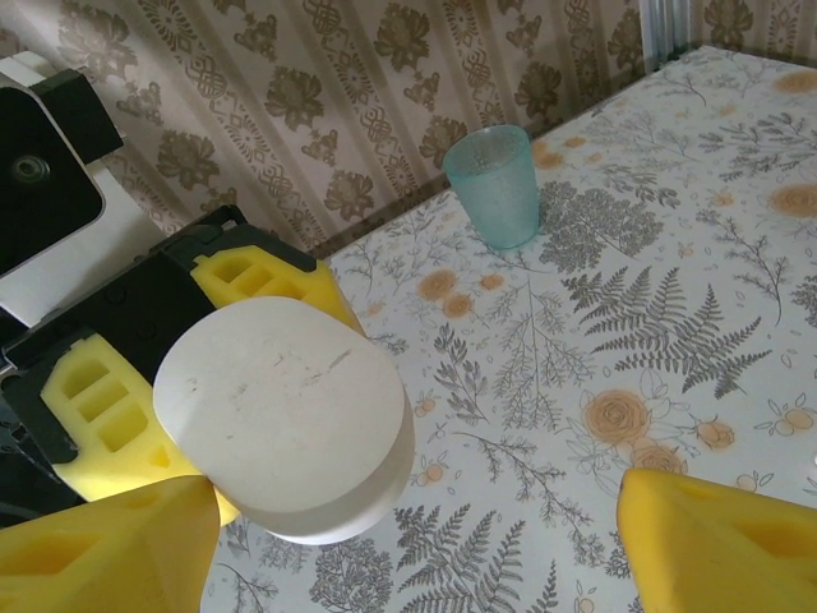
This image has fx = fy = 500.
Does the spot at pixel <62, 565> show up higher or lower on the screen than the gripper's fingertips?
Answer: Lower
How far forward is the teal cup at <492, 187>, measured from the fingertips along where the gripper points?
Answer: 352 millimeters
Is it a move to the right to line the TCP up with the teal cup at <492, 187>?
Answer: Yes
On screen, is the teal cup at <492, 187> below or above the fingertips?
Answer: Above
